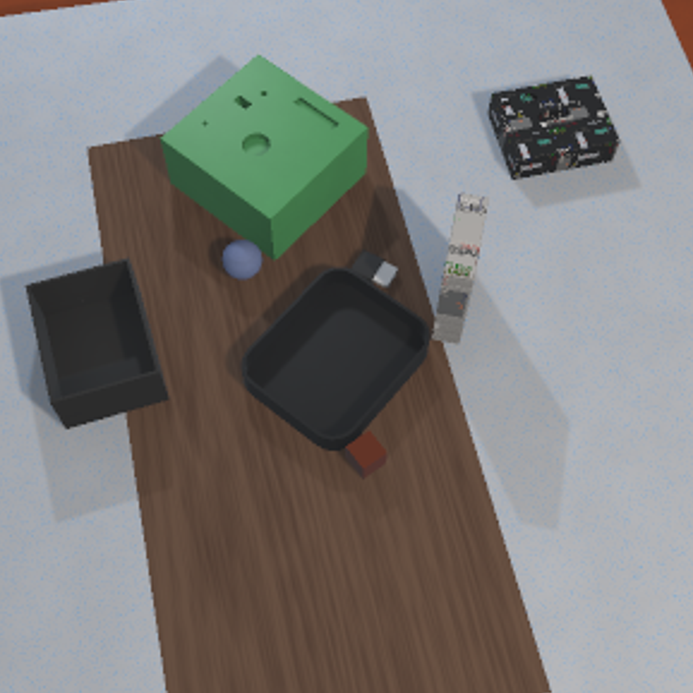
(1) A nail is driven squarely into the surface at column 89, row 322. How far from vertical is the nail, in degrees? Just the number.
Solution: 0
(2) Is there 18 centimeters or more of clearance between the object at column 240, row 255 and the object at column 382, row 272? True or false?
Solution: false
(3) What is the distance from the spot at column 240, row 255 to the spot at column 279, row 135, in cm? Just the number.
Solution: 13
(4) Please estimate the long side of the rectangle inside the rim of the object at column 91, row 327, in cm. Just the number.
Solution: 12
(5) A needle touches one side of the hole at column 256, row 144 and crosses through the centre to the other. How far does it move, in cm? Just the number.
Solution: 3
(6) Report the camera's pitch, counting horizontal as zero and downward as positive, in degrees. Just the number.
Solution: 63
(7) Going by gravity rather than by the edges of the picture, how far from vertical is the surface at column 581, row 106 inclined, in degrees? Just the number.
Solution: 89
